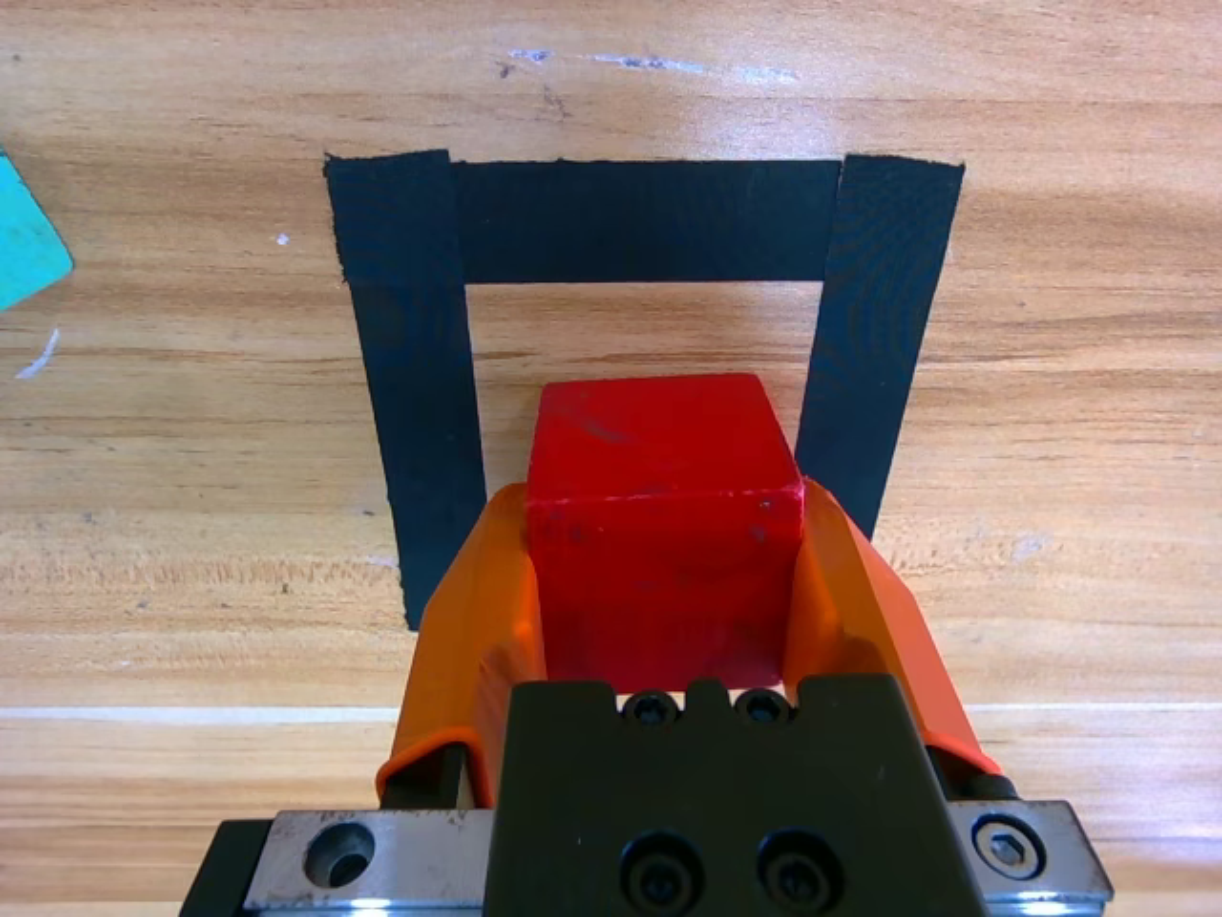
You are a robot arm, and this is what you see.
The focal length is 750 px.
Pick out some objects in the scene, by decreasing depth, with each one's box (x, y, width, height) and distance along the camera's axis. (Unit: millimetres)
- black tape: [453, 160, 387, 125], 125 mm
- black tape: [796, 157, 168, 380], 124 mm
- black tape: [325, 151, 162, 476], 124 mm

